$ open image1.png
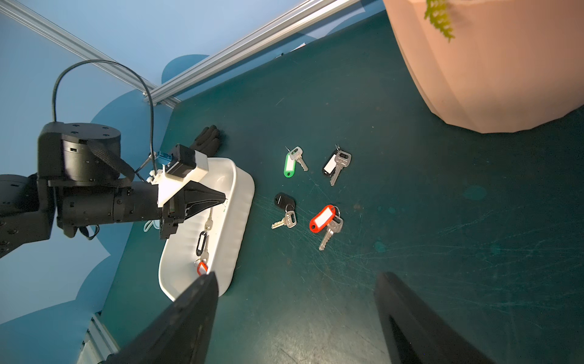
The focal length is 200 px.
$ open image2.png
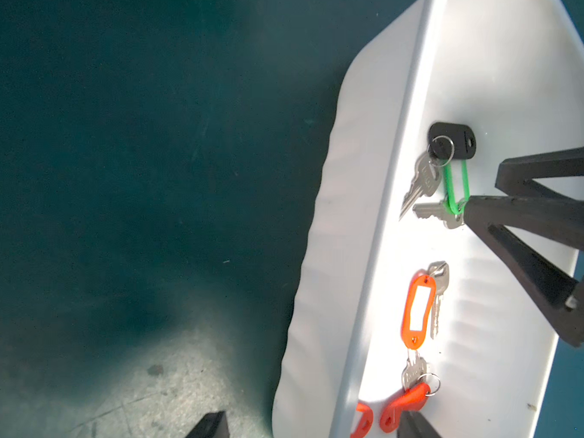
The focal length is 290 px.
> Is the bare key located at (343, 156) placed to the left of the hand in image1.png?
no
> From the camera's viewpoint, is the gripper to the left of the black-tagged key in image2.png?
yes
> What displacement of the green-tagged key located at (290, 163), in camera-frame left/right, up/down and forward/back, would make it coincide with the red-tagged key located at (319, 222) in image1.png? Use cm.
right by 4.4 centimeters, down by 8.7 centimeters, back by 7.1 centimeters
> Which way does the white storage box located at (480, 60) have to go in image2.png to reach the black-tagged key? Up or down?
down
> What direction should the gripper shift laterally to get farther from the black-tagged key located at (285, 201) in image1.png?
right
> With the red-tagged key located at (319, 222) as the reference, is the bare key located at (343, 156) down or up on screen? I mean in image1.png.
up
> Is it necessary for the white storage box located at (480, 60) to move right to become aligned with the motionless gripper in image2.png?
no
